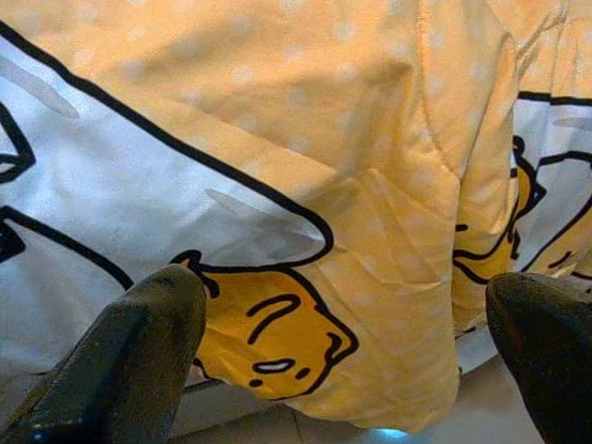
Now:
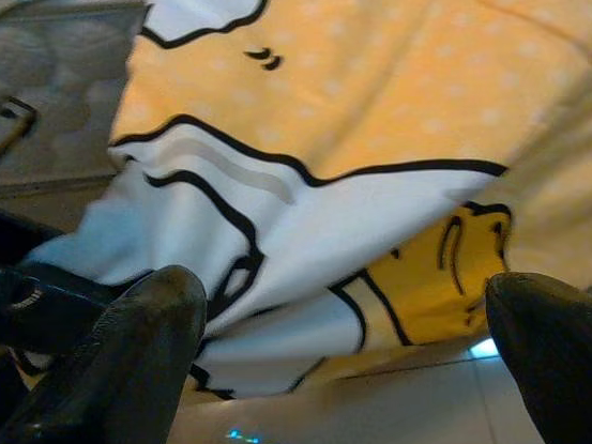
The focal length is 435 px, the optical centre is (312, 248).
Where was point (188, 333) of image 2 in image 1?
on the gripper
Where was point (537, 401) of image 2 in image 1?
on the gripper
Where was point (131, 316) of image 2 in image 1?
on the gripper
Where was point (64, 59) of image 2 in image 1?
out of view
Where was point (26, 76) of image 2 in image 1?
out of view
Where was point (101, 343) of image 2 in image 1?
on the gripper
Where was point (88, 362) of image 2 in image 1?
on the gripper
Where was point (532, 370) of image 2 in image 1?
on the gripper
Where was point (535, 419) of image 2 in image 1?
on the gripper
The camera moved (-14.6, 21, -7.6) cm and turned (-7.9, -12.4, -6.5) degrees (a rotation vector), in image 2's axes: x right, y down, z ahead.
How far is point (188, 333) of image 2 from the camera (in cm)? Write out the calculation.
In image 1: it moves with the camera, so can't triangulate
Depth by eye ≈ 9.3 cm
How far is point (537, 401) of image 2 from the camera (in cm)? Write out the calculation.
In image 1: it moves with the camera, so can't triangulate
Depth by eye ≈ 8.4 cm
